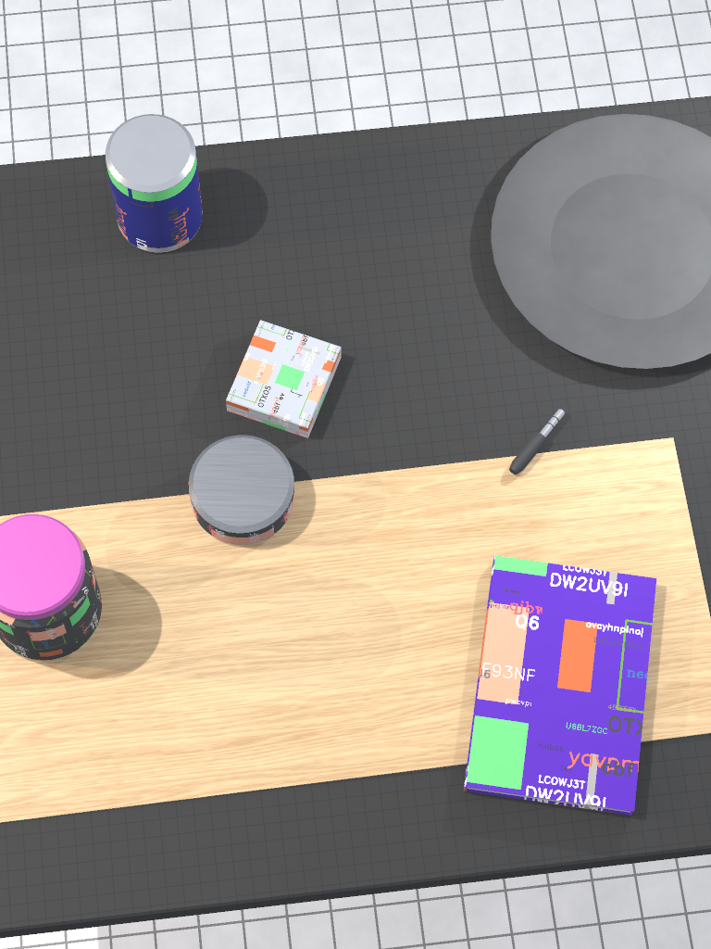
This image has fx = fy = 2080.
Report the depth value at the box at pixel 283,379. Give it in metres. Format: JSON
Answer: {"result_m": 1.72}
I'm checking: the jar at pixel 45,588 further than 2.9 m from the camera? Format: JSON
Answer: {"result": false}
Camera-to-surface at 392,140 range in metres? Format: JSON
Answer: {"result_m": 1.84}
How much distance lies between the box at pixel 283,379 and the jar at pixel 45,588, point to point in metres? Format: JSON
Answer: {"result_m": 0.29}
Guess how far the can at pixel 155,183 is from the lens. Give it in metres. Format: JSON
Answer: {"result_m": 1.69}
